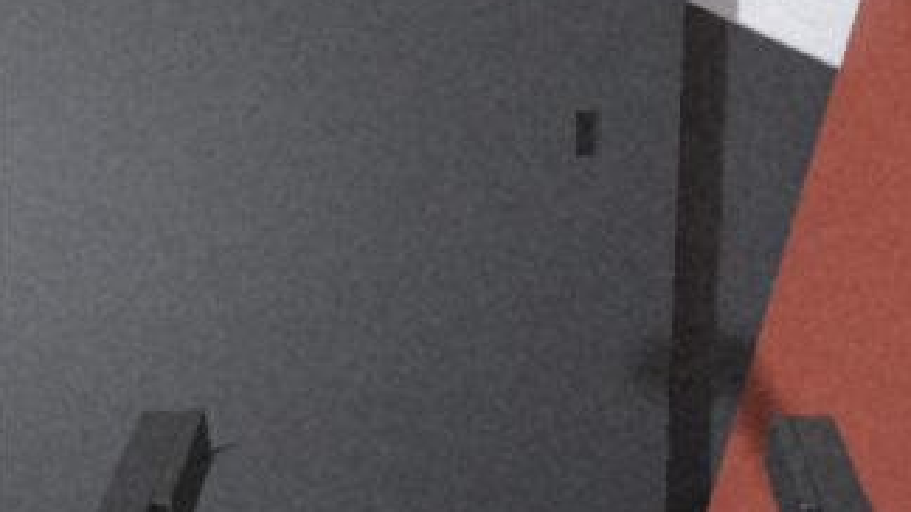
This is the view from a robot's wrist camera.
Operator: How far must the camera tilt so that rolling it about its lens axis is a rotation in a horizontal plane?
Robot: Around 9 degrees.
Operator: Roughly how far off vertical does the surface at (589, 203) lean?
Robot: Around 90 degrees.
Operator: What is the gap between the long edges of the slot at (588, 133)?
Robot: Around 0.5 centimetres.
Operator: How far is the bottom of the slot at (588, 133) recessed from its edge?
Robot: Around 0.4 centimetres.
